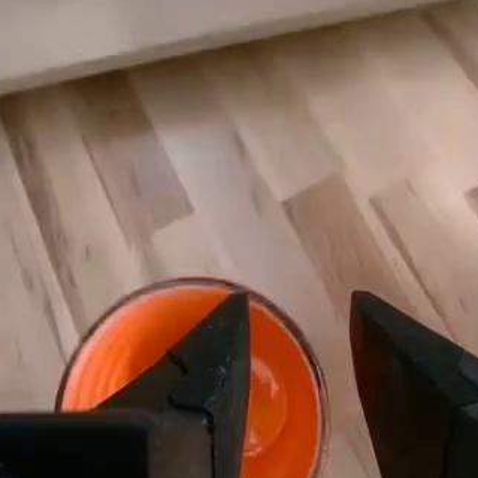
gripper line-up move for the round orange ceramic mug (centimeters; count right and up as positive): -5.5, -3.8
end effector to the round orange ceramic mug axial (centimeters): 4.8
